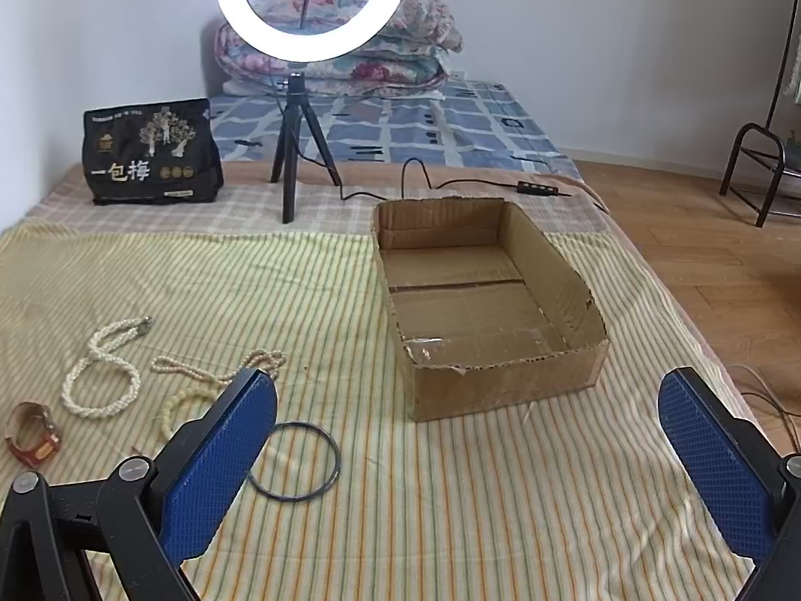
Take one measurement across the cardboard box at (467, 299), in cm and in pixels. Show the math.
Actual span ≈ 18.5 cm
Endpoints: (391, 314), (580, 277)
Span in the image = sqrt((580 - 391)^2 + (314 - 277)^2) = 193 px
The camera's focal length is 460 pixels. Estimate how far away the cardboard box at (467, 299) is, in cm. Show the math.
Depth = focal length * actual span / span in the image = 460 * 18.5 / 193 = 44.1 cm
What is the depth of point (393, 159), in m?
0.85
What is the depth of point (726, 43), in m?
1.75
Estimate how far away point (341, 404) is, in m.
0.33
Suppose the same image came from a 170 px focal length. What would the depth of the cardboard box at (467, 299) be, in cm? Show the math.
Depth = focal length * actual span / span in the image = 170 * 18.5 / 193 = 16.3 cm
